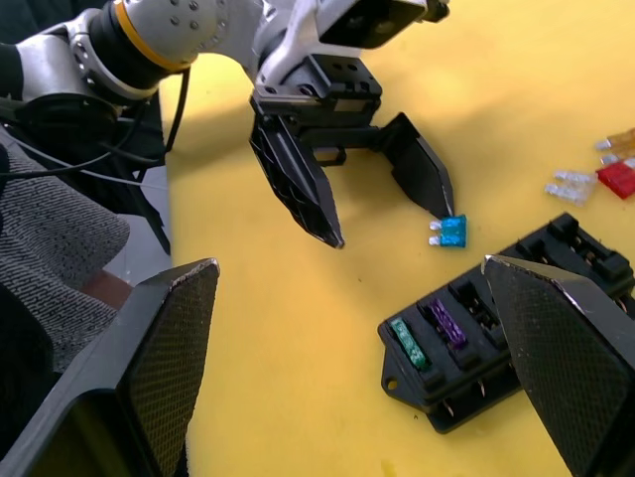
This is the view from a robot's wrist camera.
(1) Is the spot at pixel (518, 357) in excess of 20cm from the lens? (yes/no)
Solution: no
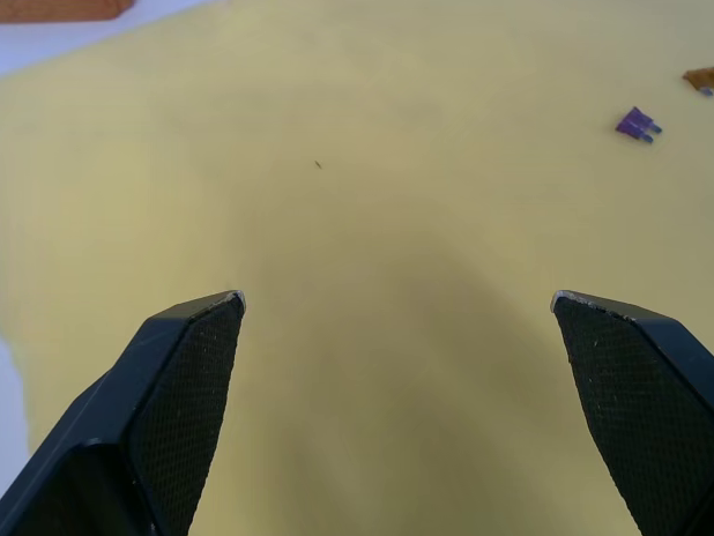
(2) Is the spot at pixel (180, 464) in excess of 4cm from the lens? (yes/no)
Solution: yes
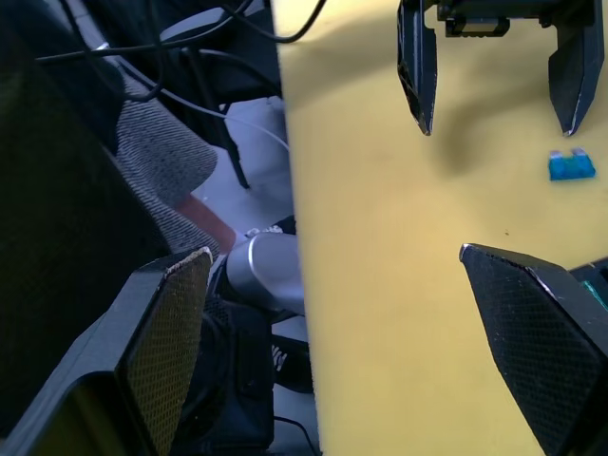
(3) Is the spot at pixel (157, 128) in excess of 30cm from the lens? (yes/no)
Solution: yes
